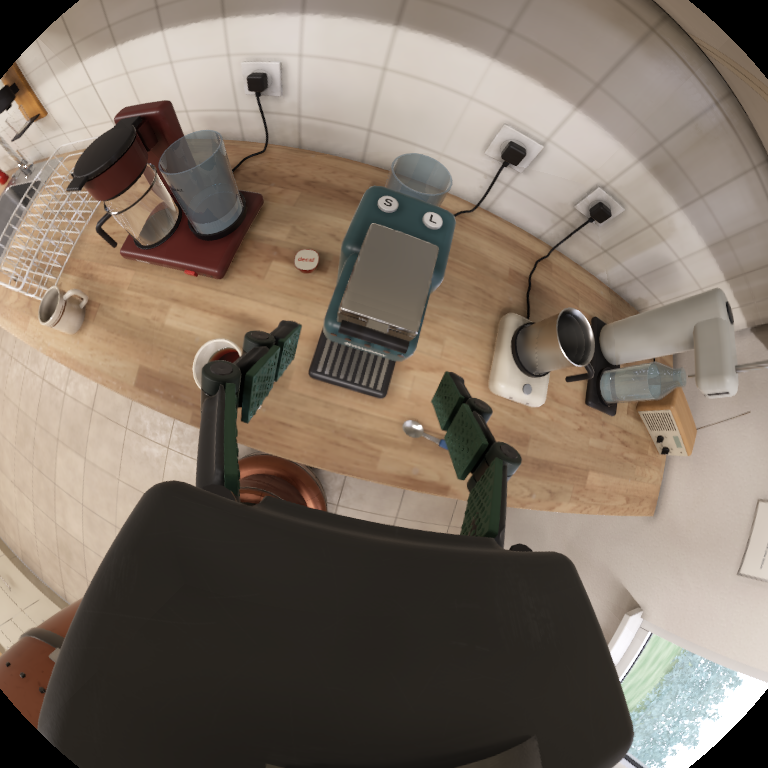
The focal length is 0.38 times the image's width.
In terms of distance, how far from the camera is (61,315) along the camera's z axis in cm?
30.4

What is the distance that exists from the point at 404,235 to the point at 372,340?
0.112m

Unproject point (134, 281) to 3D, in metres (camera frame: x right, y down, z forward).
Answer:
(-0.488, -0.200, 0.408)

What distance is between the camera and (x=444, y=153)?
449 mm

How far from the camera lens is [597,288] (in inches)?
24.73

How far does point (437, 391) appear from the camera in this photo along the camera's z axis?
0.190 meters

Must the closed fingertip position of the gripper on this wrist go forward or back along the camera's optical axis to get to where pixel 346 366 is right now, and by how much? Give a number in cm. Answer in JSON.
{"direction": "forward", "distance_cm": 28.2}

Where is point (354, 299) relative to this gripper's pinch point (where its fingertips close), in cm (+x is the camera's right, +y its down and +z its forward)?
(-1.7, -6.7, 7.4)

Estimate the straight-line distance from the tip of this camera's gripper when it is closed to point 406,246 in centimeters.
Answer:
15.7

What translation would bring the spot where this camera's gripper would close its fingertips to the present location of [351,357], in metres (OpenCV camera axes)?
(-0.042, -0.036, 0.285)

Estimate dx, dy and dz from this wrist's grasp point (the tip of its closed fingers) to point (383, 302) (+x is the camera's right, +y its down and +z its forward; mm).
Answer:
(8, -65, 79)

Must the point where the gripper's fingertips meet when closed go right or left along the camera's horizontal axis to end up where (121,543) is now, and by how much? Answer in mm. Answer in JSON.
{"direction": "left", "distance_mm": 28}

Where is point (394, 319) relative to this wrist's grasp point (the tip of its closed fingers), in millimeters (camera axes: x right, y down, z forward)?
(18, -50, 79)

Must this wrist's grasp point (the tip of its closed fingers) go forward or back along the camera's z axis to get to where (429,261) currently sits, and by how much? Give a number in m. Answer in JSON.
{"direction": "forward", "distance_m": 0.092}

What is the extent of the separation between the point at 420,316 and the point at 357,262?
7.5cm

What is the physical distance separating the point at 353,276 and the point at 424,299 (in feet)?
0.219

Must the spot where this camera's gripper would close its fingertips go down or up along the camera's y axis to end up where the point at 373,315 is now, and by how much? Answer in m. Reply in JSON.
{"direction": "up", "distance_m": 0.053}

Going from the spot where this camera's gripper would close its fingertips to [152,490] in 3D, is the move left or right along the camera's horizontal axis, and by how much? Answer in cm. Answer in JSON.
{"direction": "left", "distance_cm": 2.9}

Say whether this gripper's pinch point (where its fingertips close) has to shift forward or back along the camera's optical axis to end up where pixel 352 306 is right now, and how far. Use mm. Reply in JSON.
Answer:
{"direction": "forward", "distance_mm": 73}

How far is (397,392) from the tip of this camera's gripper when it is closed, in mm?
321
